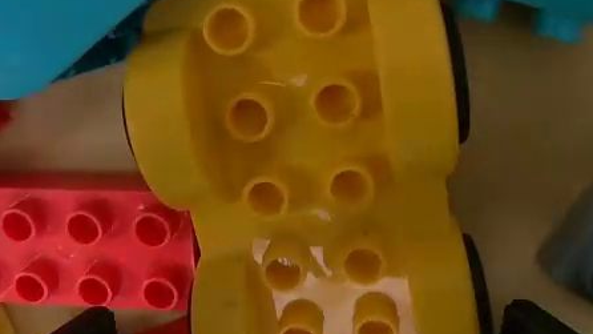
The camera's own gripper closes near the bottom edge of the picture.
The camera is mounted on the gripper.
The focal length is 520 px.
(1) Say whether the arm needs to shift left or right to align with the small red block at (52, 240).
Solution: Left.
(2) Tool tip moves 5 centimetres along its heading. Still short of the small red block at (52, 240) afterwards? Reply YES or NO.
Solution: NO.
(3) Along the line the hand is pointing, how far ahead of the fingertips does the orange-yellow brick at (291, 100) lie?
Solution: 2.2 centimetres.
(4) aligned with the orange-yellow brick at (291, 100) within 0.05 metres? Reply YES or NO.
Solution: YES.
